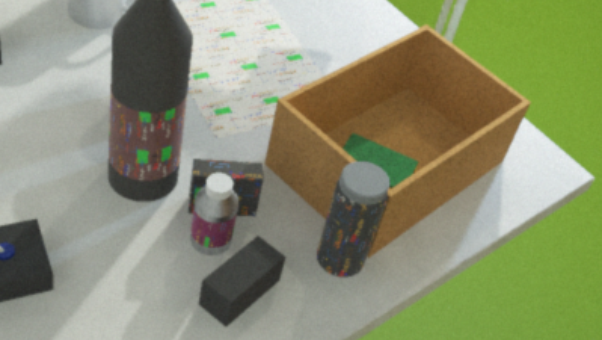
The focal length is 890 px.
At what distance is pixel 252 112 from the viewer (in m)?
1.293

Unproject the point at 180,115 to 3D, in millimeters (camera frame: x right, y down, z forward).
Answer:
(-141, -64, 1072)

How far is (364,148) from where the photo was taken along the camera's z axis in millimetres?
1219

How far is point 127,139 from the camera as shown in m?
1.074

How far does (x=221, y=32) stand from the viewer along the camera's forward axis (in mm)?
1404

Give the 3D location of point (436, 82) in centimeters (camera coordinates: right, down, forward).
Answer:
(20.5, -13.2, 133.3)

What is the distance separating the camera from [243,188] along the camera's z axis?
1.119m

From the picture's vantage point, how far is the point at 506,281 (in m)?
2.374

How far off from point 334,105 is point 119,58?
13.79 inches

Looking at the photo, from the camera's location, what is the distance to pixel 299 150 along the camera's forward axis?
3.786 ft

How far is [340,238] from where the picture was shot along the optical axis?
1061 mm

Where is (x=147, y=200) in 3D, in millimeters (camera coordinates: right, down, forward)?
(-192, 37, 1148)

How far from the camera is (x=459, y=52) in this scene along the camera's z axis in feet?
4.189
